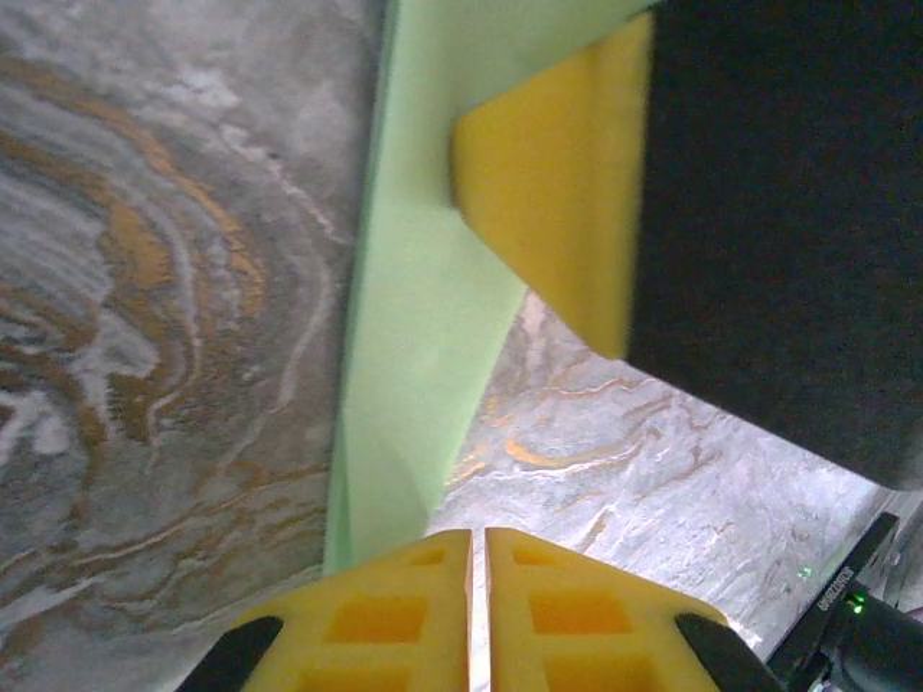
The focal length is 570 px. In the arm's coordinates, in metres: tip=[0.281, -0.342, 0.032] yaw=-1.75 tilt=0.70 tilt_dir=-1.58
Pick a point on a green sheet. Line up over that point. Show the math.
Green sheet: pixel (434, 302)
Going straight down, the gripper lands at: (423, 516)
Error right in the picture: about 0.003 m
Error up in the picture: about 0.040 m
Picture right, in the arm's axes = (cos(yaw), sin(yaw)) = (cos(-1.75), sin(-1.75)) = (-0.178, -0.984)
Picture up, in the arm's axes = (-sin(yaw), cos(yaw)) = (0.984, -0.178)
Move = error right * picture right + error up * picture up = 0.003 * (-0.178, -0.984) + 0.040 * (0.984, -0.178) = (0.039, -0.010) m
Goal = tip + move = (0.281, -0.342) + (0.039, -0.010) = (0.320, -0.352) m
Distance to move = sqrt(0.039^2 + (-0.010)^2) = 0.040 m
Already lined up (within 0.02 m)? 0.040 >= 0.02, so no
